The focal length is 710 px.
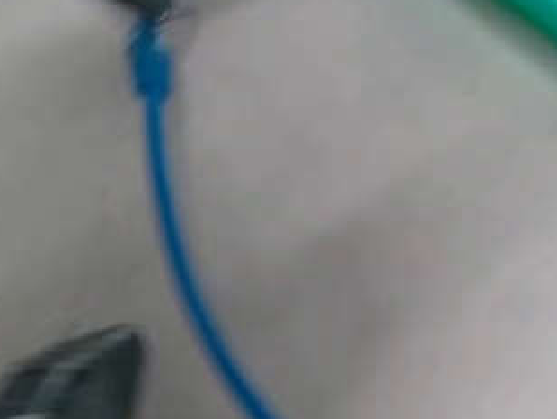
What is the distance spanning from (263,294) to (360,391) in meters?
0.03

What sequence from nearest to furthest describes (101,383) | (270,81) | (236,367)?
(101,383)
(236,367)
(270,81)

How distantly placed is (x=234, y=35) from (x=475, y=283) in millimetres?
104

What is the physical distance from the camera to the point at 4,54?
0.20 metres

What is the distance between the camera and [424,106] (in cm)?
21.8

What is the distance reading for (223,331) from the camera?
16.5 cm

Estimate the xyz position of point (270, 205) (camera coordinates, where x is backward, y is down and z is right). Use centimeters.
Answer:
(-18.8, -0.1, -0.2)

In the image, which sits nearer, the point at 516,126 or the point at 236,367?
the point at 236,367

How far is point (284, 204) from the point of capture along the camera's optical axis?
0.19 meters

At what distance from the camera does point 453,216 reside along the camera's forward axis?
0.641 ft

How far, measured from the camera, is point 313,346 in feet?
0.55

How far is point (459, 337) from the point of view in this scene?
0.17 metres

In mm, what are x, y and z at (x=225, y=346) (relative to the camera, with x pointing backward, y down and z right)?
(-163, 32, -12)

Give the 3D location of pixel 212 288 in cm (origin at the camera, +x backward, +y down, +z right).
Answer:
(-17.1, 1.9, -1.6)

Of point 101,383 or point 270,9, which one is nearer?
point 101,383

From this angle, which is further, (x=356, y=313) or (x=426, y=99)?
(x=426, y=99)

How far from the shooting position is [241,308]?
0.555ft

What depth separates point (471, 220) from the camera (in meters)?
0.20

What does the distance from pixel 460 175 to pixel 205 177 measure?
73mm

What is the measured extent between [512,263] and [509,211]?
17 mm

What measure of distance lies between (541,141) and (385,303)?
81mm

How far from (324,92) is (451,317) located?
0.257 ft

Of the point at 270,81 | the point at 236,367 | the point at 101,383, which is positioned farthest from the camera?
the point at 270,81
